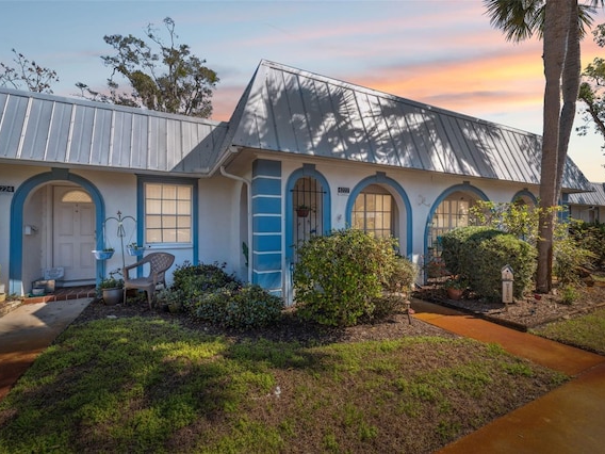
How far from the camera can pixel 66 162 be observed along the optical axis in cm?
589

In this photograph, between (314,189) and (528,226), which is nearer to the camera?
(528,226)

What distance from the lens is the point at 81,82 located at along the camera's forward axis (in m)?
15.3

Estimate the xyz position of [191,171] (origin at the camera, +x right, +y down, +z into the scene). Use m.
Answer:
(-2.60, -1.31, 7.10)

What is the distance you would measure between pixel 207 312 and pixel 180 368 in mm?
1701

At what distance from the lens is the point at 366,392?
9.52ft

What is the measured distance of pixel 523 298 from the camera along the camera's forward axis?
20.2 ft

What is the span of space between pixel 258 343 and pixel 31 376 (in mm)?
2423

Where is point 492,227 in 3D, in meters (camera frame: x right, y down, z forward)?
(4.37, 0.01, 6.97)

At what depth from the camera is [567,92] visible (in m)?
7.20

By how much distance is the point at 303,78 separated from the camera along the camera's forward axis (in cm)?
661

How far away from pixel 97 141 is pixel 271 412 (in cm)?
651

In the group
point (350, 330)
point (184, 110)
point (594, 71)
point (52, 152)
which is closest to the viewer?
point (350, 330)

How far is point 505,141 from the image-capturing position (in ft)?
31.3

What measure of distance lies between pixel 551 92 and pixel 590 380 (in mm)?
5902

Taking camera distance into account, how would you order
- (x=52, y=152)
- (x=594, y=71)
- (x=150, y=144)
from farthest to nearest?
(x=594, y=71) > (x=150, y=144) > (x=52, y=152)

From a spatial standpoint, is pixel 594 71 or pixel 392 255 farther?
pixel 594 71

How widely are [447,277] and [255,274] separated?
5.61 metres

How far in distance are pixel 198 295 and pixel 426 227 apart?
18.8ft

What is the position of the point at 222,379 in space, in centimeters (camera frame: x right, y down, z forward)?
(-81, 154, 306)

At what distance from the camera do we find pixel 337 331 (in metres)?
4.50

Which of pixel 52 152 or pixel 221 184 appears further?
pixel 221 184

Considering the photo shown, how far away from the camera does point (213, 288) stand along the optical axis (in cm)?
607
